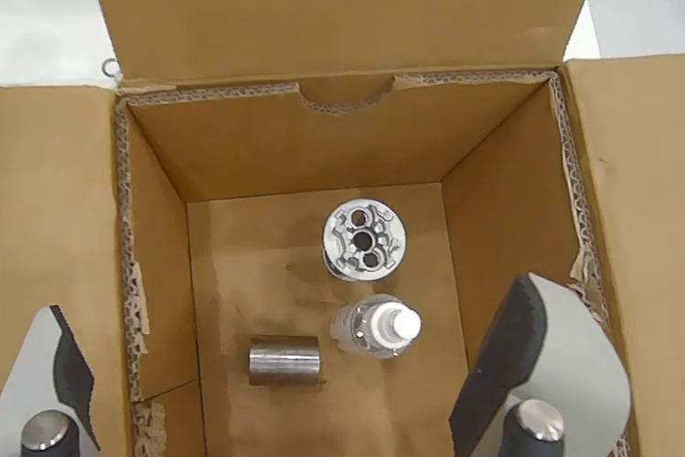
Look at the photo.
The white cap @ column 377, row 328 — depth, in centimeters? 23.5
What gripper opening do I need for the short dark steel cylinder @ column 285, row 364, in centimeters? 3.4
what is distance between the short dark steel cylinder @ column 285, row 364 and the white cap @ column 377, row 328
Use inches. 3.9
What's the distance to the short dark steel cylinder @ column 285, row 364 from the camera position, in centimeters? 31.3
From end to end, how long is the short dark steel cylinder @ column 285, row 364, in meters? 0.052
